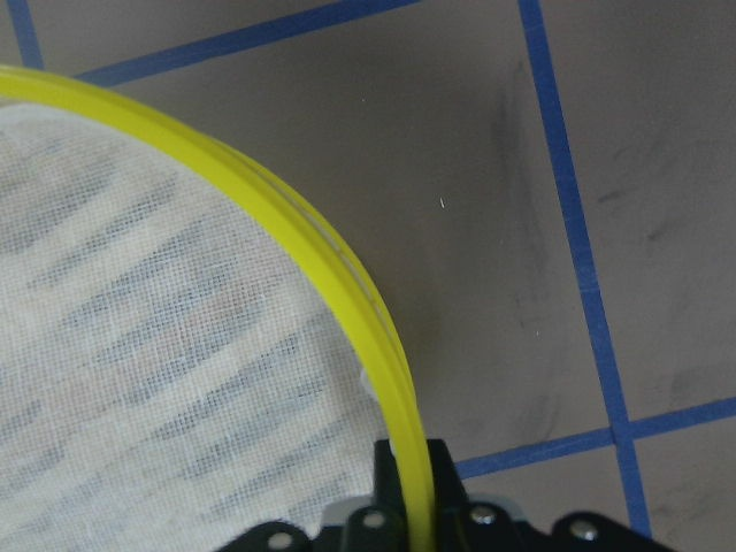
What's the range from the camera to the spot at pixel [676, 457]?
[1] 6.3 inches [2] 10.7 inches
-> 2
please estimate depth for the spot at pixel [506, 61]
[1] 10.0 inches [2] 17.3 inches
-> 1
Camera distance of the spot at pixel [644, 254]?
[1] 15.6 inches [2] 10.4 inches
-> 2
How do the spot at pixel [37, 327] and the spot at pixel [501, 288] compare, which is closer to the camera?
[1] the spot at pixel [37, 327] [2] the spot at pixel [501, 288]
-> 1
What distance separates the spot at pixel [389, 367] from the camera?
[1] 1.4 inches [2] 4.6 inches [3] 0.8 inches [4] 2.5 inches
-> 2
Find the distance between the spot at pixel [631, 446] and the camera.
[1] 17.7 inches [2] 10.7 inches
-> 2
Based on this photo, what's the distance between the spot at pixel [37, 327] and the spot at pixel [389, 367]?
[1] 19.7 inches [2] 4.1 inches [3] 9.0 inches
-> 2
